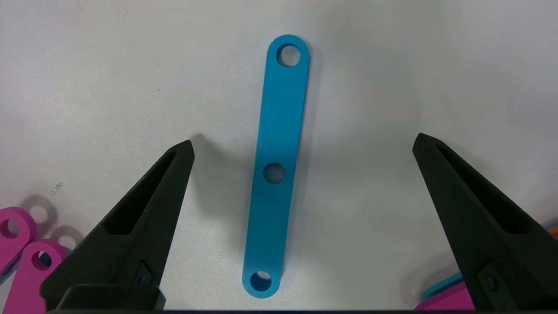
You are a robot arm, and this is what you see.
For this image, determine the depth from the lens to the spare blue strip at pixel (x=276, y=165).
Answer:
13.0 centimetres
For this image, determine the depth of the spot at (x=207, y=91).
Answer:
13.2 centimetres
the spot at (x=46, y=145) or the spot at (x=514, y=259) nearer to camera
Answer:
The spot at (x=514, y=259)
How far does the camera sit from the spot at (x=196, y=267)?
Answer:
14.1 centimetres
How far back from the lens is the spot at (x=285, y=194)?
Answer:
12.7 centimetres
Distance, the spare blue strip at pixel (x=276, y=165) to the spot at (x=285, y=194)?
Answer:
1.4 centimetres
